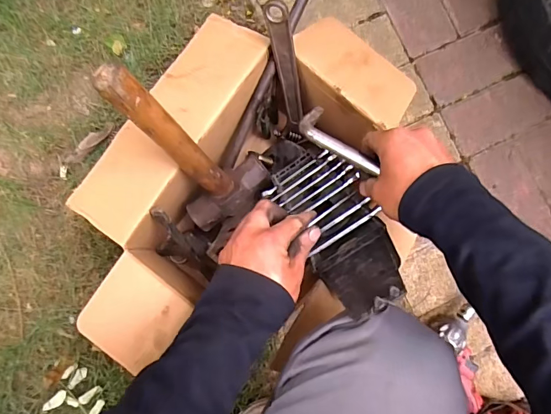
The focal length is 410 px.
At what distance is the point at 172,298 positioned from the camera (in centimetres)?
46.6

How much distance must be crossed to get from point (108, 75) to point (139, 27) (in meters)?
0.400

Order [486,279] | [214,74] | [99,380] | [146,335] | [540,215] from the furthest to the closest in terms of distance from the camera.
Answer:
[540,215]
[99,380]
[214,74]
[146,335]
[486,279]

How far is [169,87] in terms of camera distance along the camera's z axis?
0.511 meters

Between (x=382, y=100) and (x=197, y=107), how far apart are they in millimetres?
231

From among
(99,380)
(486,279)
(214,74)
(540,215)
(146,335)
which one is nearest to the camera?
(486,279)

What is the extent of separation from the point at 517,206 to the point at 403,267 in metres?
0.229

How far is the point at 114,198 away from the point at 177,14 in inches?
14.64

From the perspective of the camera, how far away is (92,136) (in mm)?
641

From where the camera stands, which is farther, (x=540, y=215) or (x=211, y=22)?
(x=540, y=215)

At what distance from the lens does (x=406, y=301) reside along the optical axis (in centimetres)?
69.6

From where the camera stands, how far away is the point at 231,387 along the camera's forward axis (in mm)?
350

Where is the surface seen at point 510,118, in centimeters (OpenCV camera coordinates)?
(41.5, -15.7, 72.6)

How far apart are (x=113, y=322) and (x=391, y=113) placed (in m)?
0.406

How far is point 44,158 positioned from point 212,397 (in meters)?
0.522

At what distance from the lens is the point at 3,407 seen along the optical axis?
24.17 inches

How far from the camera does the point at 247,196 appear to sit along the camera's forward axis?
21.57 inches

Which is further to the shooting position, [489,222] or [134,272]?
[134,272]

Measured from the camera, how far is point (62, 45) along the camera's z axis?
0.672m

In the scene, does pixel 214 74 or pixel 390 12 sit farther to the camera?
pixel 390 12

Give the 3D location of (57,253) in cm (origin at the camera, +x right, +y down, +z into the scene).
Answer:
(-34.4, 7.4, 64.7)

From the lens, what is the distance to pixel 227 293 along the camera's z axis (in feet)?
1.301

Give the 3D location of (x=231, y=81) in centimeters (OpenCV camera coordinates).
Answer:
(-5.5, -15.7, 51.2)
